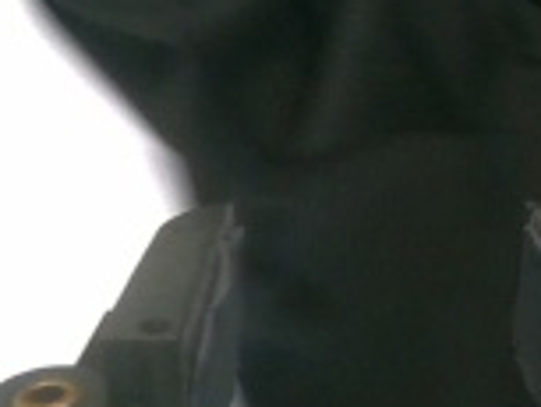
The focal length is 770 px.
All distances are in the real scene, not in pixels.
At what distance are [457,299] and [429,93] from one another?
0.065 meters

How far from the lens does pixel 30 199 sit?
17.7 cm

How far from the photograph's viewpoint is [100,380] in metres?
0.070

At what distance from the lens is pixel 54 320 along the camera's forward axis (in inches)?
6.36

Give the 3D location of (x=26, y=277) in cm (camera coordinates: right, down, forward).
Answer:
(-5.2, 1.6, 16.6)

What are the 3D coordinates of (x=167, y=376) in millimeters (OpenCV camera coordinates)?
(-9, 16, 71)

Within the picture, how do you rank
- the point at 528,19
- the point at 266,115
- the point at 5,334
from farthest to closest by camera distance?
the point at 528,19
the point at 266,115
the point at 5,334

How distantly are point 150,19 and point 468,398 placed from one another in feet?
0.411

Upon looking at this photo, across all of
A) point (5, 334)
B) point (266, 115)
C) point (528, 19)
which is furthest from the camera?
point (528, 19)

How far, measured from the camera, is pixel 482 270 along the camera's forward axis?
7.09 inches

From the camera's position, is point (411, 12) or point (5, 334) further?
point (411, 12)

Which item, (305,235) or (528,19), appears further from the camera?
(528,19)

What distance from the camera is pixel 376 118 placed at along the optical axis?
204mm

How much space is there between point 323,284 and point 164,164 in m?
0.051

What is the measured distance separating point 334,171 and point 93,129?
0.060m

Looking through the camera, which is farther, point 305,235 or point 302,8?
point 302,8

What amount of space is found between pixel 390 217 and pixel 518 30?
0.297 ft

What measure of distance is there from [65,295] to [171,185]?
3.8cm

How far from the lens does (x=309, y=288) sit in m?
0.169

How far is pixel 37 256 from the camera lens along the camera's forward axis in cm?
16.9

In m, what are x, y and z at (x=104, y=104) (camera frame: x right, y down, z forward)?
(-0.042, -0.025, 0.197)

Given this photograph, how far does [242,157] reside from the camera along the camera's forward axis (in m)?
0.193

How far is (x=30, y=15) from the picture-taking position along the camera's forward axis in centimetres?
21.0
